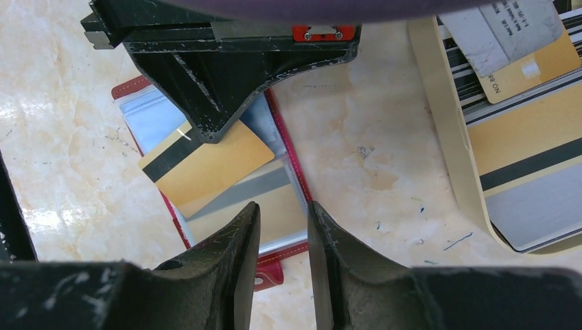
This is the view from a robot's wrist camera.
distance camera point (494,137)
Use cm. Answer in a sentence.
Seen from the camera, point (494,137) lies at a depth of 17 cm.
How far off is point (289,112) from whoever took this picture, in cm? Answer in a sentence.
Seen from the camera, point (289,112) lies at a depth of 21 cm.
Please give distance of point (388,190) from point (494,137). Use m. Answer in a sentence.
Taking depth into account, point (388,190) and point (494,137) are 0.07 m apart.
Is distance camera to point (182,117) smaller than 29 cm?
yes
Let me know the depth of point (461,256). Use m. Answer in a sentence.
From the lens, point (461,256) is about 0.23 m away.
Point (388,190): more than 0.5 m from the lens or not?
no
